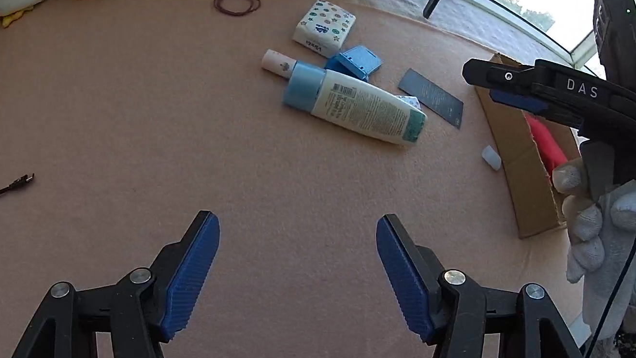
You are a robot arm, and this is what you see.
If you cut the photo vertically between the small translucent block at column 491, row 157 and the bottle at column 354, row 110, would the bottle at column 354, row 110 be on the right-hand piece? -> No.
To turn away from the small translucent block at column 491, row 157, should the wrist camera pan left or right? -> Left.
